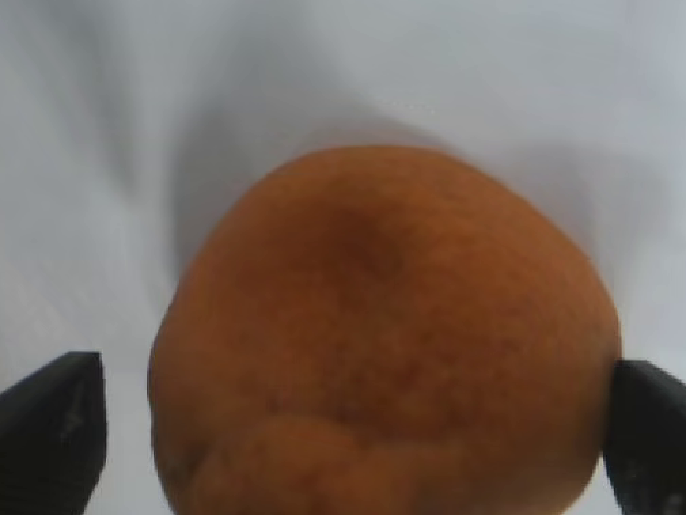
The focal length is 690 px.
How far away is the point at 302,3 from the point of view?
13.7 centimetres

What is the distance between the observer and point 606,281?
141 millimetres

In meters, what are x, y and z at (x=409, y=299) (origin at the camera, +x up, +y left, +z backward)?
(-0.007, -0.010, -0.109)

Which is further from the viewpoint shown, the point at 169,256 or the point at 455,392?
the point at 169,256

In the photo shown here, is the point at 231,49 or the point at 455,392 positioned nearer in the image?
the point at 455,392

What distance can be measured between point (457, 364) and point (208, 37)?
3.39 inches

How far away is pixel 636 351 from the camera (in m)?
0.144

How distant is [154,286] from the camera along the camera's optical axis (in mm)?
168

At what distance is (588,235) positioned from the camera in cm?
13.8

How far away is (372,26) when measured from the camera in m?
0.135

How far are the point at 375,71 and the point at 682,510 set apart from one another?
9.2 cm

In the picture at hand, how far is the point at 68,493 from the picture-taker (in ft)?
0.362

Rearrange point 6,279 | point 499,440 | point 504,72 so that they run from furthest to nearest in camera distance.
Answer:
1. point 6,279
2. point 504,72
3. point 499,440

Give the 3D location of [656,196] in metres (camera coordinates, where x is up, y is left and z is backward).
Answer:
(0.012, -0.060, -0.133)

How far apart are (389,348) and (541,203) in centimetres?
5.3

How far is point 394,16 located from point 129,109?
0.062m

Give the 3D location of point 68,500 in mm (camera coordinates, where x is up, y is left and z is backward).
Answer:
(-37, 42, -111)

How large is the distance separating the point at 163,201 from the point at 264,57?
0.135 ft

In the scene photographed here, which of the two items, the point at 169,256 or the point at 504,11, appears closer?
the point at 504,11

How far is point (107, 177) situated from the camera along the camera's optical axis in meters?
0.161

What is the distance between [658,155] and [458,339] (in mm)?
58

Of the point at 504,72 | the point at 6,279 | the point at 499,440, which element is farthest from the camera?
the point at 6,279

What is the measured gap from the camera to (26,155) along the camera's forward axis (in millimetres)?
164
